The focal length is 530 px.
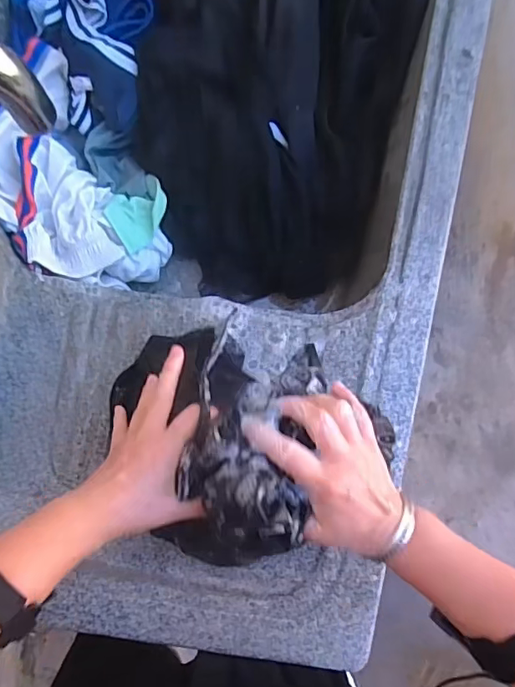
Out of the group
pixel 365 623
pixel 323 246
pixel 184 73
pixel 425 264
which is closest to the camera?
pixel 365 623

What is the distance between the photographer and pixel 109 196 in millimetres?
629

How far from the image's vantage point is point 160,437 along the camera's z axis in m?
0.416

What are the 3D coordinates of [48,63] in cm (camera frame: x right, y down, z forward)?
(-22.7, -29.0, 62.4)

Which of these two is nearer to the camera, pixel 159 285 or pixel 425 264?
pixel 425 264

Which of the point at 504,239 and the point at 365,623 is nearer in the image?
the point at 365,623

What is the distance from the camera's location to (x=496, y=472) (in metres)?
1.335

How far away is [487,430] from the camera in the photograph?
1.350 m

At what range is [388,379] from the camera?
523mm

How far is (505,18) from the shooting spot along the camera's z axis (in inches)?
56.09

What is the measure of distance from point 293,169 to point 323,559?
42.0 centimetres

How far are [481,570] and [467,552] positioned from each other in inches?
0.62

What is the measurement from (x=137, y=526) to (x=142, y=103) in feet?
1.482

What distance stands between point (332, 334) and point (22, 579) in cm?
35.6

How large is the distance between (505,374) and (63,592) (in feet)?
4.094

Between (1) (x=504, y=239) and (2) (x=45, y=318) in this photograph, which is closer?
(2) (x=45, y=318)

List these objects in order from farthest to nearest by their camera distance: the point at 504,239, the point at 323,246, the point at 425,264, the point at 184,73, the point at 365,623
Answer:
the point at 504,239
the point at 323,246
the point at 184,73
the point at 425,264
the point at 365,623

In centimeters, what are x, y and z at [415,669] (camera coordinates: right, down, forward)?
(40.0, 83.0, 121.3)

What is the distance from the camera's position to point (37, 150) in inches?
23.87

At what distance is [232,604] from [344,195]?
474 millimetres

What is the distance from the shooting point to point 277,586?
48.6 cm

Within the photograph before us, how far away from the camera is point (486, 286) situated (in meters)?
1.432

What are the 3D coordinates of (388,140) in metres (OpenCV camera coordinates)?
(0.147, -0.218, 0.657)
